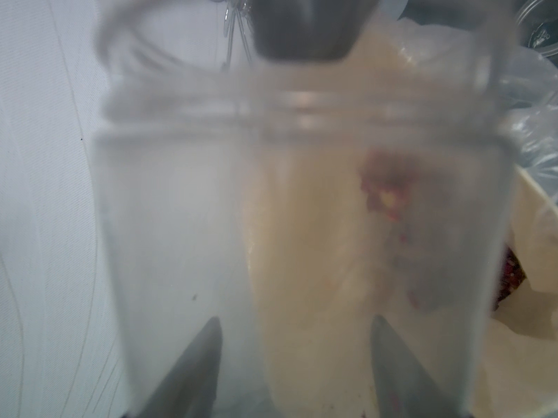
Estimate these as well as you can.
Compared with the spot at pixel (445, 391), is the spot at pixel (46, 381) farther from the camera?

Yes.

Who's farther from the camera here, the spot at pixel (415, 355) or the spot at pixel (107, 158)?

The spot at pixel (107, 158).

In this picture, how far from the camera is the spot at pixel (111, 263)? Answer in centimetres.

~38.6 cm.

